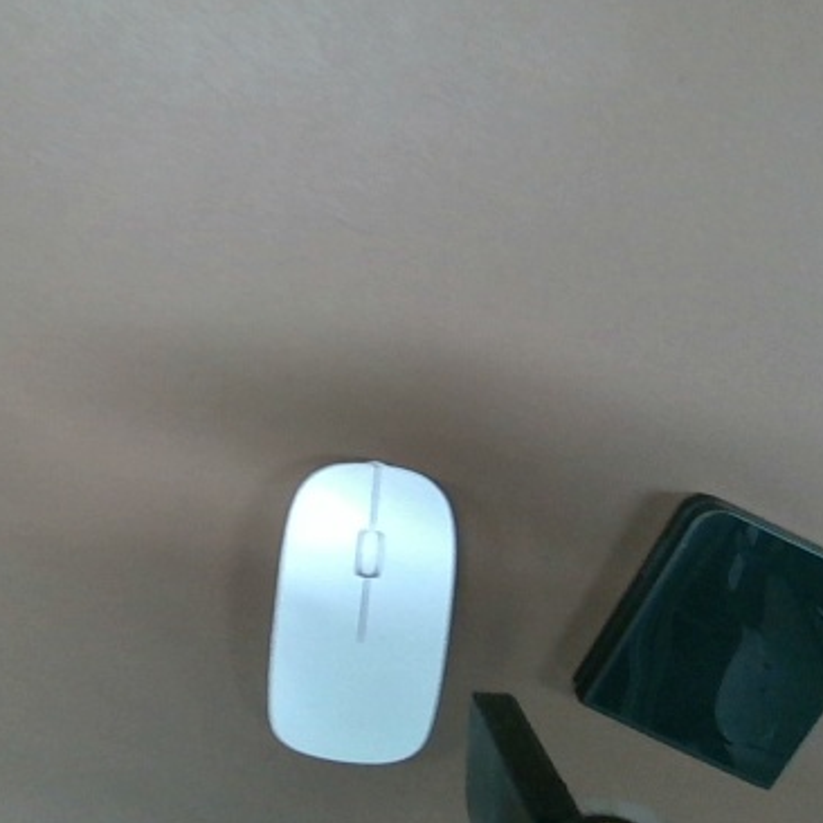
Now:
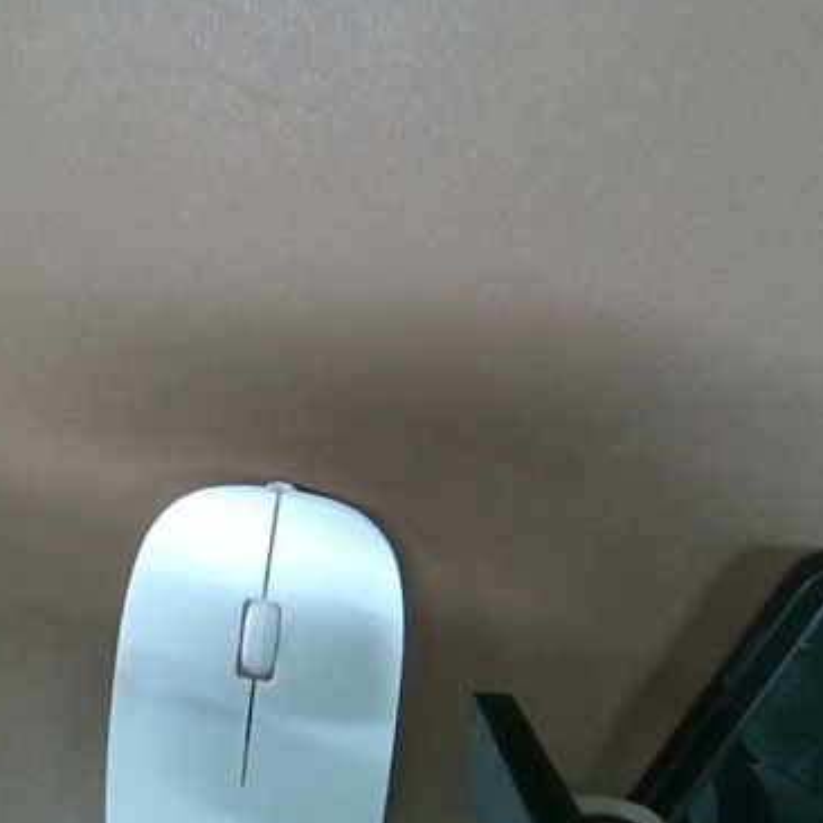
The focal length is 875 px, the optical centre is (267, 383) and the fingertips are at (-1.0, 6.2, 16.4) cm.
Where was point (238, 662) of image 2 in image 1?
[356, 568]
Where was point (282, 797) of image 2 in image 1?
[383, 646]
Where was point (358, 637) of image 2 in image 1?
[429, 552]
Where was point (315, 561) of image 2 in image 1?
[402, 506]
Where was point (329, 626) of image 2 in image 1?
[411, 545]
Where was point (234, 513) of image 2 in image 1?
[350, 480]
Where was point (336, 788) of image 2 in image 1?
[417, 638]
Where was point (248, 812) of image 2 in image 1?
[363, 657]
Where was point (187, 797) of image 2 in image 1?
[324, 652]
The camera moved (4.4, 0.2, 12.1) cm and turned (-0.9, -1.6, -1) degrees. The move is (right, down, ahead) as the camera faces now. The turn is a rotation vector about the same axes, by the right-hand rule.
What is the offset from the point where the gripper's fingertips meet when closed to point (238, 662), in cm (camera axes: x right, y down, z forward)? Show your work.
In image 1: (356, 568)
Lens distortion: small
Without the rotation = (356, 568) rotated by (0.9, 1.6, 1) degrees = (377, 556)
Disparity in x = 377 - 238 = 139 px
Pixels from centre = 377 - 267 = 110 px
Depth = (focal length * move right - pixels from centre * move ahead) / disparity = (875 * 4.4 - 110 * 12.1) / 139 = (3850 - 1331) / 139 = 2519 / 139 = 18.1 cm
Right of the camera = (x - centre x) * depth / focal length = (238 - 267) * 18.1 / 875 = -0.6 cm
Down from the camera = (y - centre y) * depth / focal length = (662 - 383) * 18.1 / 875 = 5.8 cm
Offset = (right, down, depth) - fingertips = (-0.6, 5.8, 18.1) - (-1.0, 6.2, 16.4) = (0.4, -0.4, 1.7) cm
Would the fingertips close on that exact spot? no
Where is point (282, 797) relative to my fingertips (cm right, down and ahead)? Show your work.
In image 1: (383, 646)
Lens distortion: small
Without the rotation = (383, 646) rotated by (0.9, 1.6, 1) degrees = (403, 634)
Disparity in y = 634 - 797 = -163 px
Pixels from centre = 634 - 383 = 251 px
Depth = (focal length * move down - pixels from centre * move ahead) / disparity = (875 * 0.2 - 251 * 12.1) / (-163) = (175 - 3037.1) / (-163) = -2862.1 / (-163) = 17.6 cm
Right of the camera = (x - centre x) * depth / focal length = (282 - 267) * 17.6 / 875 = 0.3 cm
Down from the camera = (y - centre y) * depth / focal length = (797 - 383) * 17.6 / 875 = 8.3 cm
Offset = (right, down, depth) - fingertips = (0.3, 8.3, 17.6) - (-1.0, 6.2, 16.4) = (1.3, 2.1, 1.2) cm
Would the fingertips close on that exact spot? no
